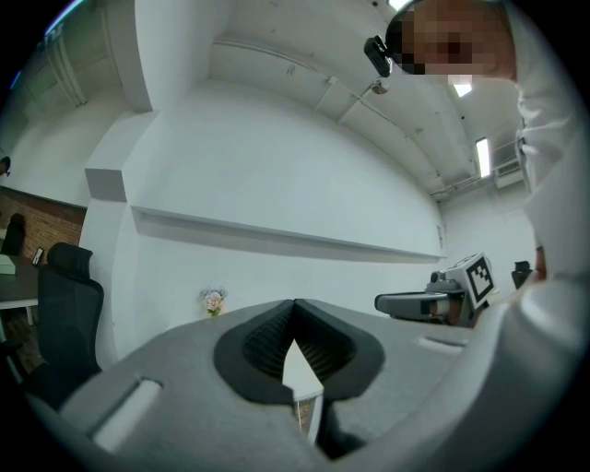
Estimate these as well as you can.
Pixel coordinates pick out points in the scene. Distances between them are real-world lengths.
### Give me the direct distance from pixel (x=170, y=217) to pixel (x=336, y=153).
1658 mm

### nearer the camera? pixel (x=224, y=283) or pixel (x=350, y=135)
pixel (x=224, y=283)

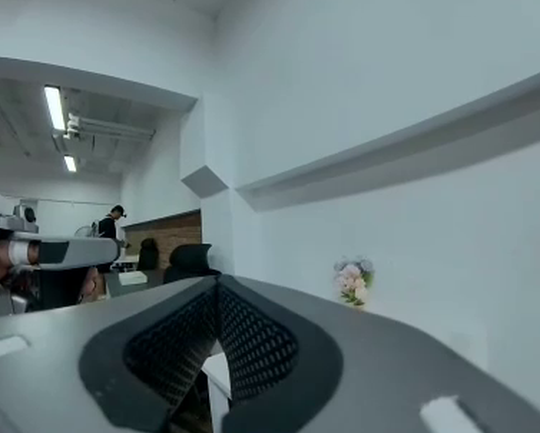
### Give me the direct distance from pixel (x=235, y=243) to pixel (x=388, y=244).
815 mm

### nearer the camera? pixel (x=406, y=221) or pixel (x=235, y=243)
pixel (x=406, y=221)

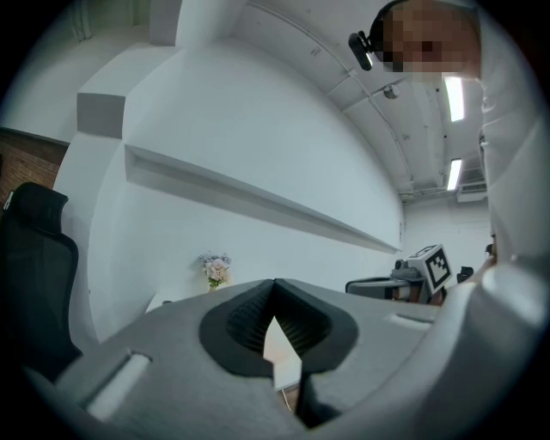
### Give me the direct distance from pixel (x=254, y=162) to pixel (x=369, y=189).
1725 mm

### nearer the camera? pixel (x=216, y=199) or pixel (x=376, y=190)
pixel (x=216, y=199)

